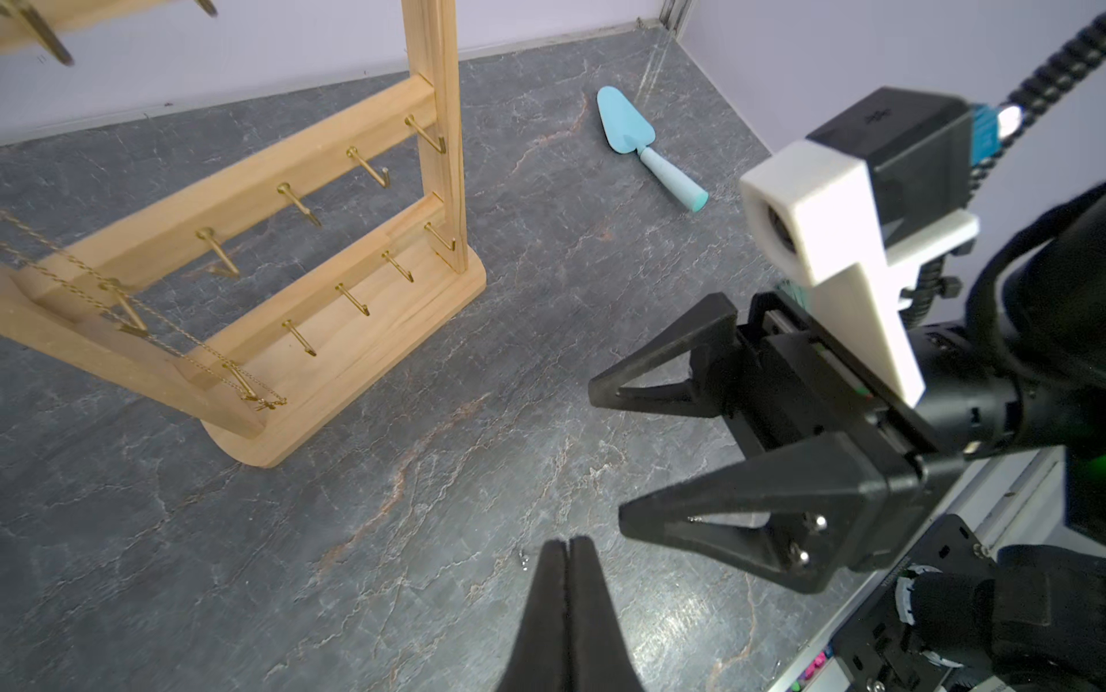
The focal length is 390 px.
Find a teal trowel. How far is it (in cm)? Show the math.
Location: (628, 128)
Opposite edges: (597, 98), (697, 210)
Apparent size = √((697 − 597)² + (210 − 98)²) = 150 px
Real size ≈ 19.5 cm
Depth = focal length × real size / apparent size = 390 × 19.5 / 150 = 50.7 cm
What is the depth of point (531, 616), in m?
0.069
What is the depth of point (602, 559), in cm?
32.0
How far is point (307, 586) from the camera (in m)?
0.279
